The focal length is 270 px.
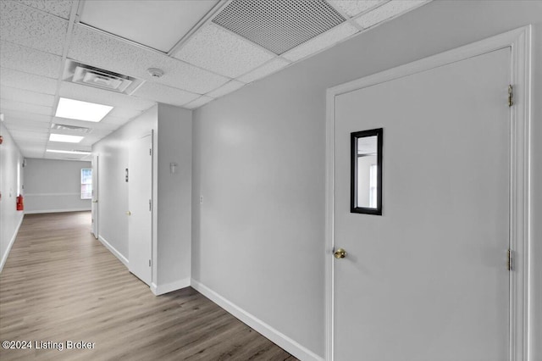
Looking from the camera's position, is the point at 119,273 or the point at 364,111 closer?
the point at 364,111

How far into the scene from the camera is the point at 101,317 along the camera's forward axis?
9.65ft

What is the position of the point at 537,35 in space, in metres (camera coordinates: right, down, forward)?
(1.22, -0.66, 1.22)

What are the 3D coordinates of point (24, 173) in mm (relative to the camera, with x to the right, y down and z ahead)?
(-10487, -306, 11320)

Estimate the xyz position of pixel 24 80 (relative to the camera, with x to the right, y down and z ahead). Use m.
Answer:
(-2.48, -1.00, 2.68)

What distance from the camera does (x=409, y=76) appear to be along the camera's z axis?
161cm

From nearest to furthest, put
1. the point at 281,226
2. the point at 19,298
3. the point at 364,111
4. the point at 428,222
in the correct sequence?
the point at 428,222
the point at 364,111
the point at 281,226
the point at 19,298

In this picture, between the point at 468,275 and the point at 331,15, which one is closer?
the point at 468,275

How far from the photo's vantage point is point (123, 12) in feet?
5.33

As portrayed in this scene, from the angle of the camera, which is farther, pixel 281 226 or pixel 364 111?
pixel 281 226

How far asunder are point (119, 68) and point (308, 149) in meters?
1.86

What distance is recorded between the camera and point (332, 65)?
2.06m

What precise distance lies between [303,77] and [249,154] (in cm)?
96

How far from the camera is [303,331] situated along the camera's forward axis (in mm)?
2266

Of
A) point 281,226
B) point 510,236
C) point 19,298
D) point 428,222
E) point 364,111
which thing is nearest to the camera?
point 510,236

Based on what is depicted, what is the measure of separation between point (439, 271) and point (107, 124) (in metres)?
5.27

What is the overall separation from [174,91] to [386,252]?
8.94ft

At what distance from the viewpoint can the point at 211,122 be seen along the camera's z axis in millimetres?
3436

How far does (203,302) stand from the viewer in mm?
3322

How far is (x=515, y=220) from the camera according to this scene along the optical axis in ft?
4.09

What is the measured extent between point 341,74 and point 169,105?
8.27 feet

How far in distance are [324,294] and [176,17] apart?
2.21 meters

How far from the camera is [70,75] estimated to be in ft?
8.62
